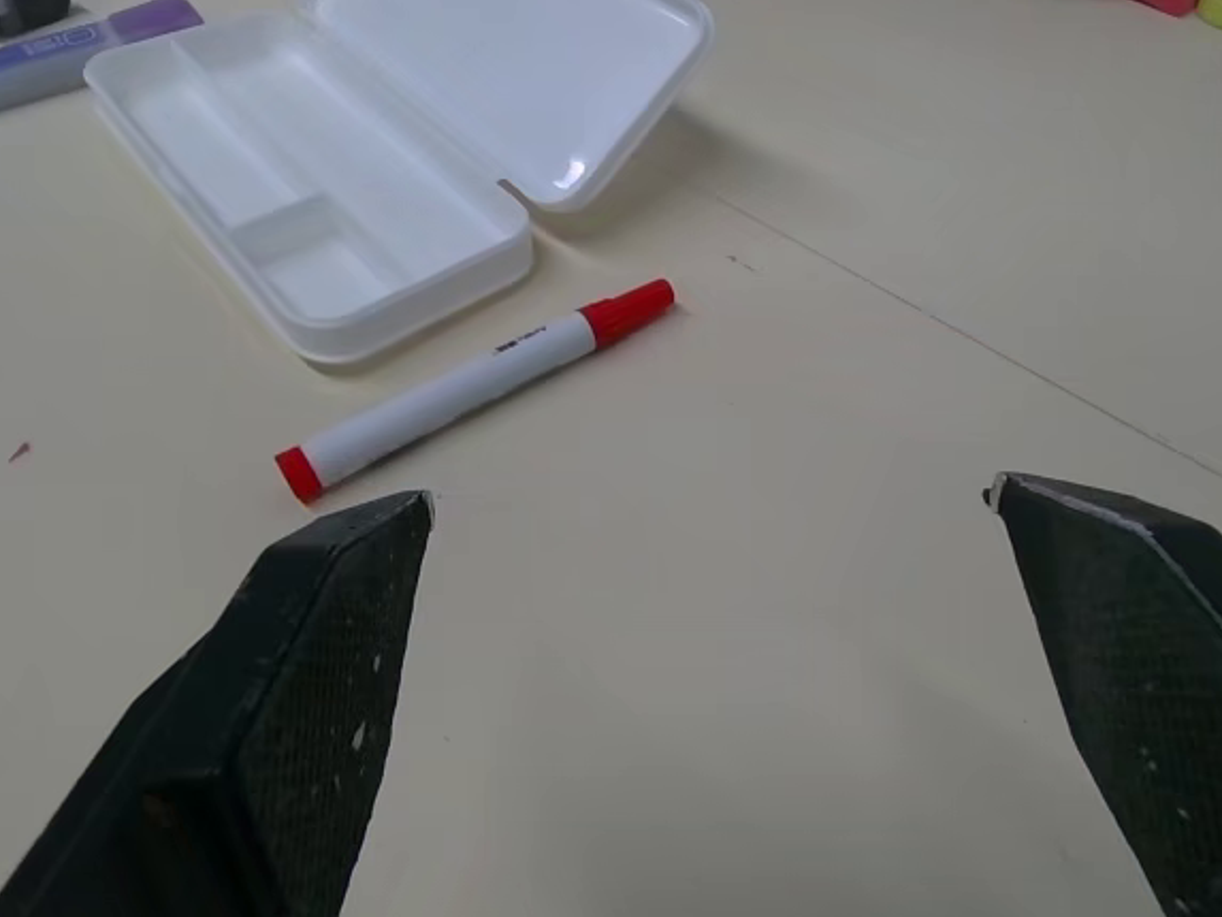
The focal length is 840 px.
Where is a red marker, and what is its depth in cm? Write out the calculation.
Position in the image: (472, 391)
Opposite edges: (288, 481), (673, 288)
Apparent size = sqrt((673 - 288)^2 + (481 - 288)^2) = 431 px
True size ≈ 13.4 cm
Distance = focal length * true size / apparent size = 840 * 13.4 / 431 = 26.1 cm
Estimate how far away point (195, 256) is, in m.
0.291
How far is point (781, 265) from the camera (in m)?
0.306
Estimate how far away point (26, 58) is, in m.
0.345
